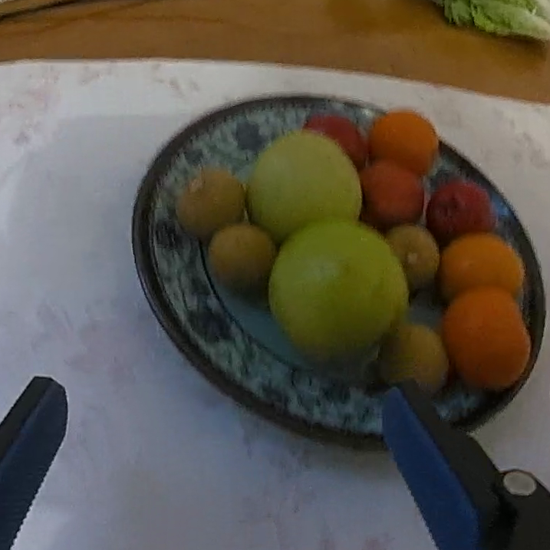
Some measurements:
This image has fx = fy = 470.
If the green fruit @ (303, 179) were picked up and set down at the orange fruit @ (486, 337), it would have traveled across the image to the right.
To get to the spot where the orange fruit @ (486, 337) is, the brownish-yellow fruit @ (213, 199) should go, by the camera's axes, 8.7 cm right, 4.6 cm down and 3.6 cm back.
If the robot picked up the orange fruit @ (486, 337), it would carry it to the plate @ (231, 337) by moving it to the left in the frame.
